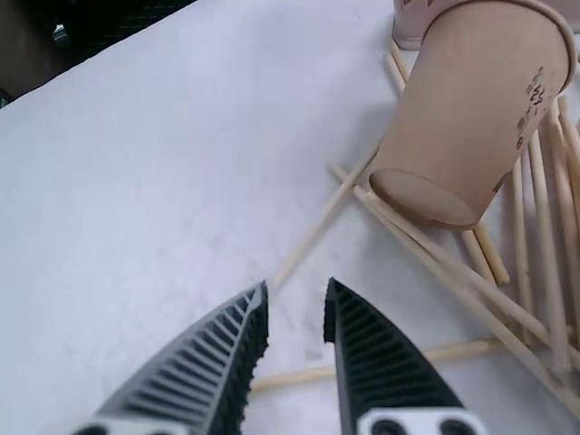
1. Looking at this photo, is point (185, 213) or the tipped cup located at (467, 109) farther from where the picture was taken?
point (185, 213)
2. I'm checking: point (119, 339) further than 4 in from the camera? Reply YES or NO.
YES
3. From the camera's point of view, which is nearer: point (49, 352) or point (309, 387)?
point (309, 387)
4. which of point (86, 321) and point (444, 258) does the camera see from farther away
point (86, 321)
5. Say the depth of point (196, 186). Measure in inches. Just the number.
9.6
6. If you measured straight from point (185, 213) to the tipped cup located at (467, 109) with a ruler, what would you get, in inches? Just the number.
6.1
7. Calculate the distance from point (49, 352) to point (196, 186). Measure in inches. Just the number.
4.7
